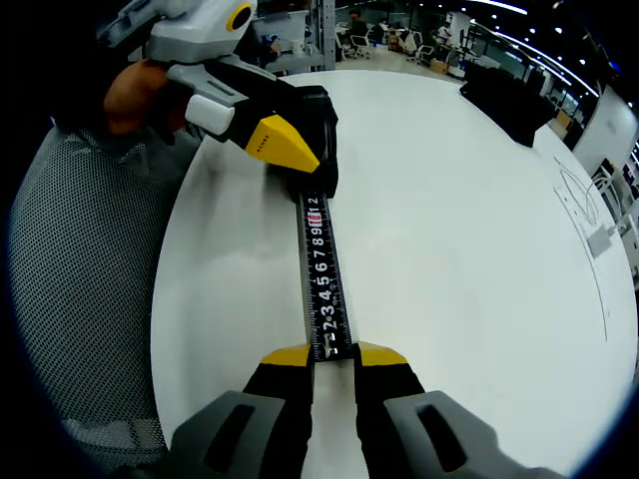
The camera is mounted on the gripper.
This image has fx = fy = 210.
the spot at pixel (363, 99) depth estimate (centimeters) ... 29.5
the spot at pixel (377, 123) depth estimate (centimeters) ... 25.1
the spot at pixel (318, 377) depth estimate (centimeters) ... 11.6
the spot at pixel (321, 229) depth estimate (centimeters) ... 15.5
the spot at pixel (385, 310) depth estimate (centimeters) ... 13.7
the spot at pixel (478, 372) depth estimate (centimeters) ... 10.7
